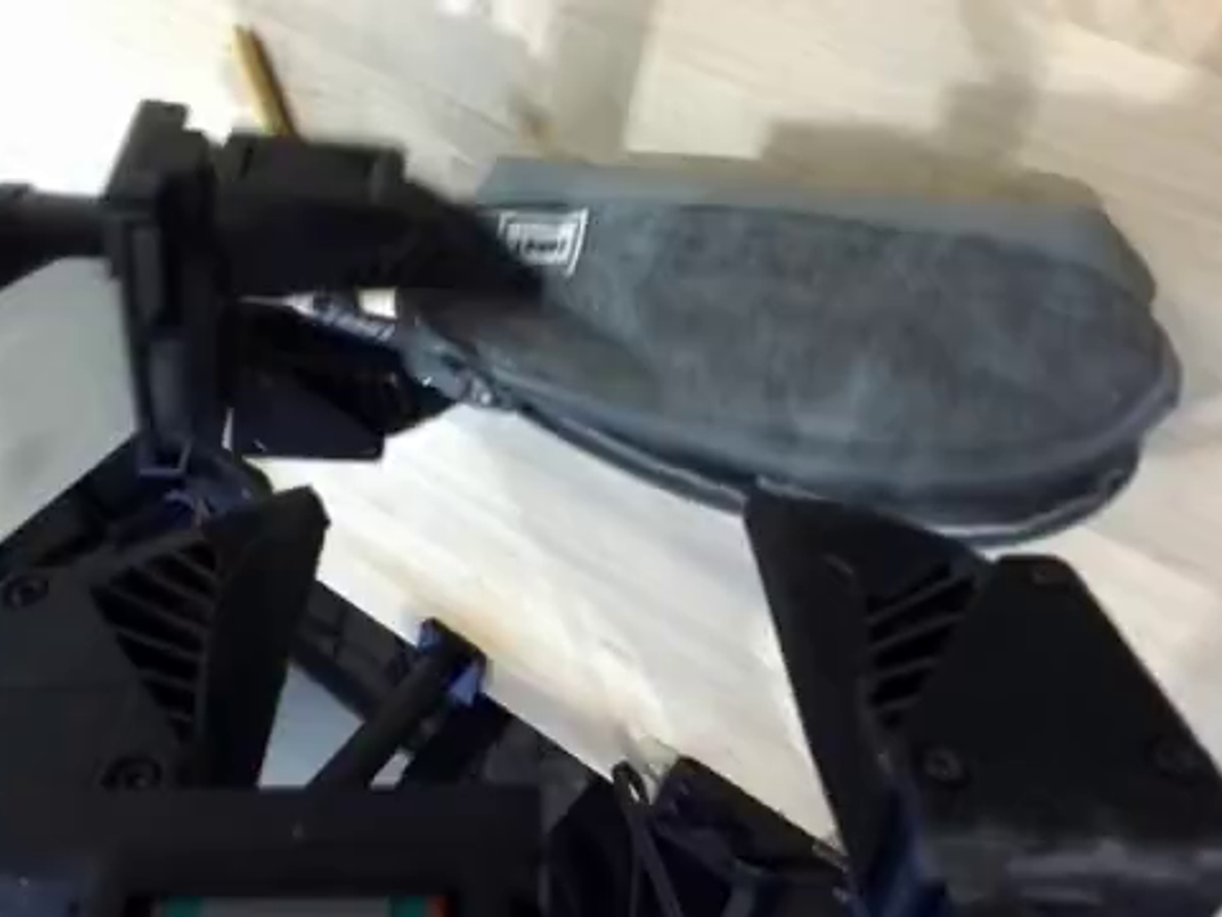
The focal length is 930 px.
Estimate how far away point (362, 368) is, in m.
0.31
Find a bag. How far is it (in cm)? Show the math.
Position in the image: (851, 332)
Endpoints: (410, 300), (1176, 392)
Apparent size = sqrt((1176 - 410)**2 + (392 - 300)**2) = 772 px
Real size ~ 20.6 cm
Distance = focal length * real size / apparent size = 930 * 20.6 / 772 = 24.8 cm
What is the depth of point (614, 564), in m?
0.45
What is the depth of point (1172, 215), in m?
0.25
